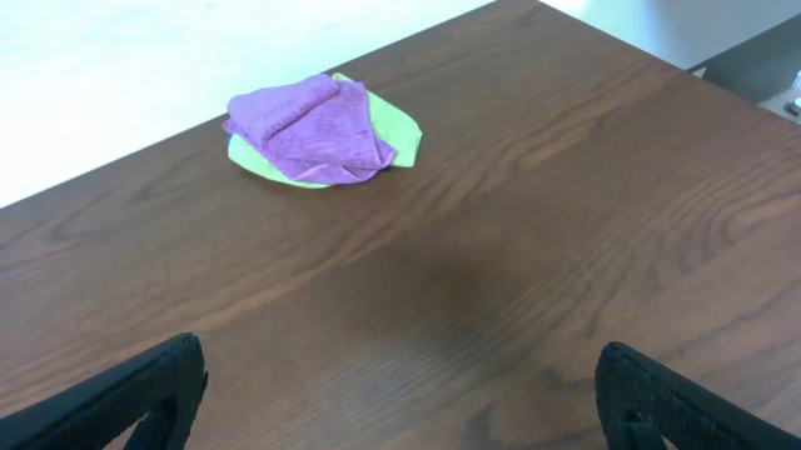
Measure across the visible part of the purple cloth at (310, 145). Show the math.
Actual size ≈ 12.1 cm
Edge pixels: (295, 84), (320, 182)
Size in the image = √((320 - 295)² + (182 - 84)²) = 101 px
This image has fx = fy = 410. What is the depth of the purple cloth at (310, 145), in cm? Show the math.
Depth = focal length · actual size / size in the image = 410 · 12.1 / 101 = 49.1 cm
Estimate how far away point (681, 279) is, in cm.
35.1
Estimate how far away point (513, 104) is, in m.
0.527
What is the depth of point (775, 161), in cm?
41.3
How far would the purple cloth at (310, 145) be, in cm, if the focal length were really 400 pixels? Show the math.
Depth = focal length · actual size / size in the image = 400 · 12.1 / 101 = 47.9 cm
